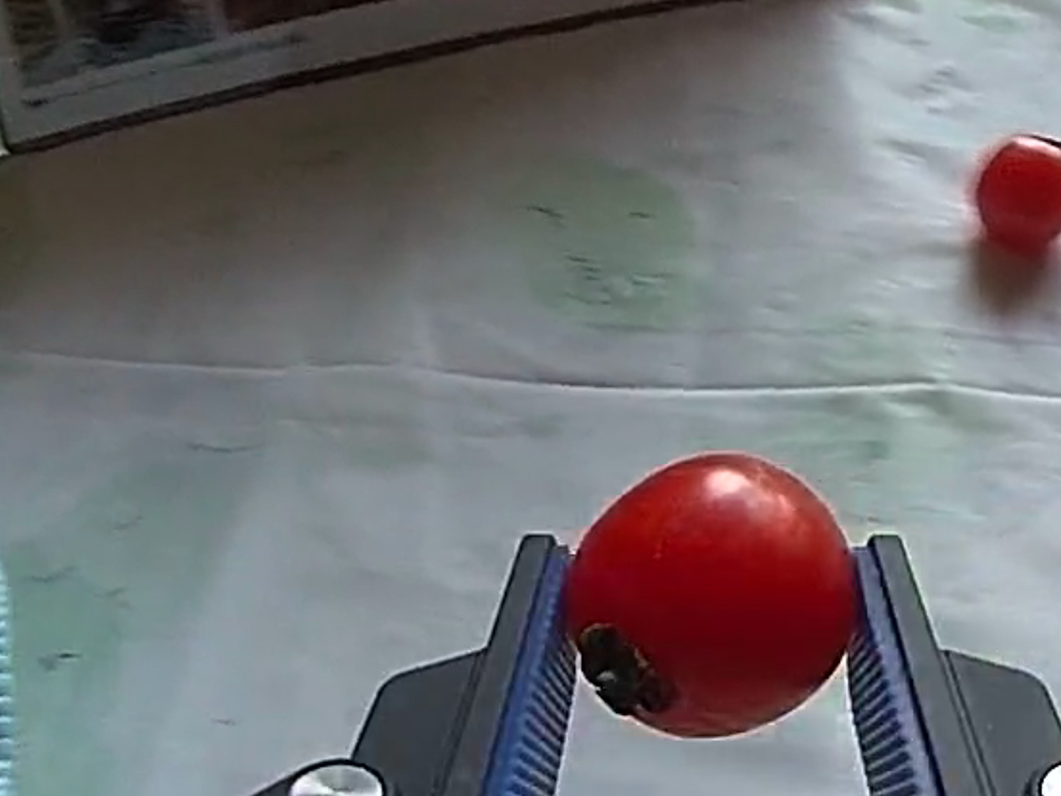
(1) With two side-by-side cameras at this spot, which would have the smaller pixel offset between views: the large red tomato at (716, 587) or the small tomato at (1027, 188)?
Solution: The small tomato.
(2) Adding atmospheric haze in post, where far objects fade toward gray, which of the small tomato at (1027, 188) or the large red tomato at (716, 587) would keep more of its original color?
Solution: The large red tomato.
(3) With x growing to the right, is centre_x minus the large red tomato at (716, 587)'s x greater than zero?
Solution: No.
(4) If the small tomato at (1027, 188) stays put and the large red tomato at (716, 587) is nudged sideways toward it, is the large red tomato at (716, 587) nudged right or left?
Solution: Right.
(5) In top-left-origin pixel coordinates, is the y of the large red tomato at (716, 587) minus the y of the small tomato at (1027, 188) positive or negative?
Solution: Positive.
